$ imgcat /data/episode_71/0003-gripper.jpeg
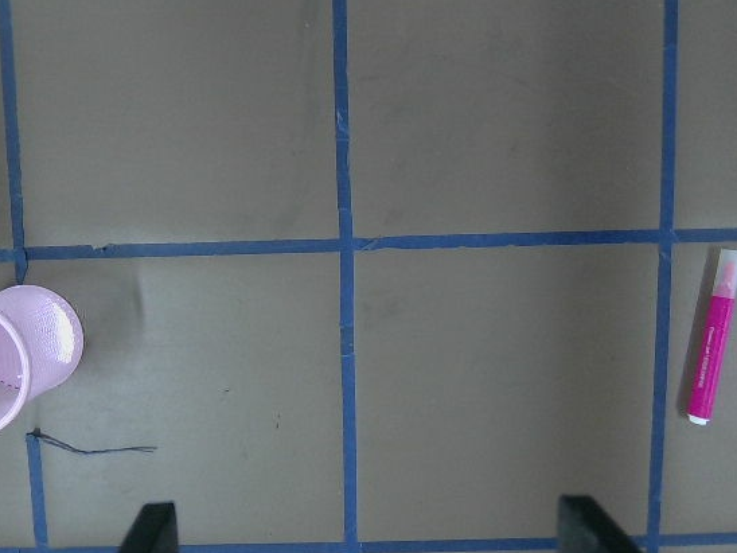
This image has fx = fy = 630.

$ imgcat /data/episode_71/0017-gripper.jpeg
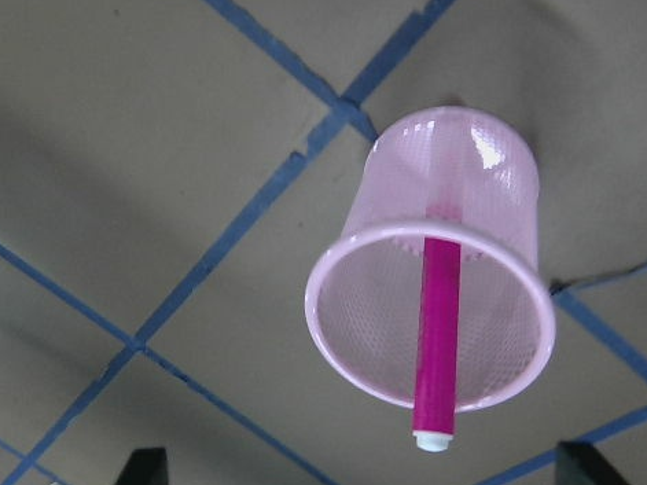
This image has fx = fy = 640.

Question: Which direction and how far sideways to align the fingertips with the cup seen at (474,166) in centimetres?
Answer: right: 5.0

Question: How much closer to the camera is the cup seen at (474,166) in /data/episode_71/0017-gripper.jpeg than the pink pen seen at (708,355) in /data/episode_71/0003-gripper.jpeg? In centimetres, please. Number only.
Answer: 22.2

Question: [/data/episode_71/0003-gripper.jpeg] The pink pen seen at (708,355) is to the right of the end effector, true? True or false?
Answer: True.

